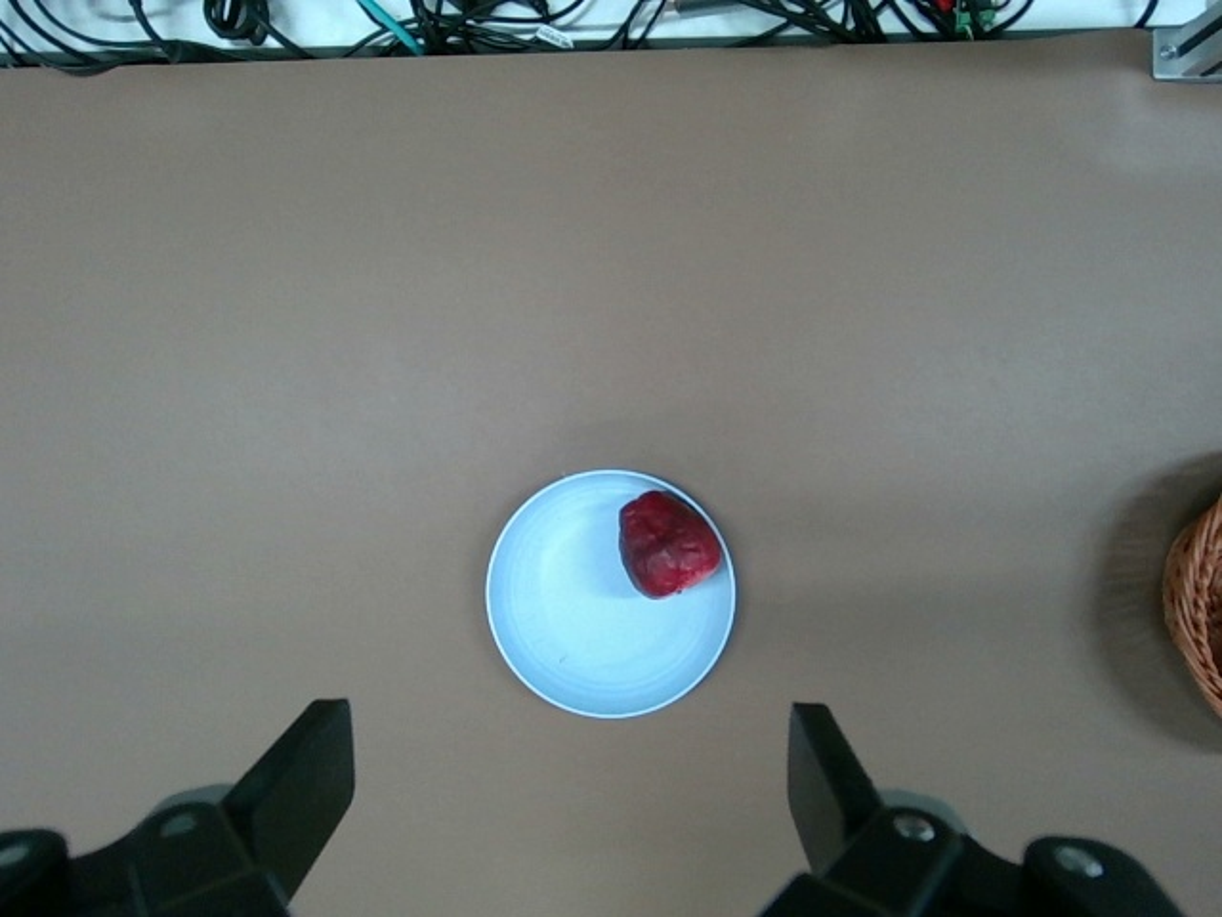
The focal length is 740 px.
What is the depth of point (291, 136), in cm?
61.8
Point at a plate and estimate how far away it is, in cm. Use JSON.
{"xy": [596, 648], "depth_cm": 61.5}
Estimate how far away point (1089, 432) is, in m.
0.611
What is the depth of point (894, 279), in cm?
61.1
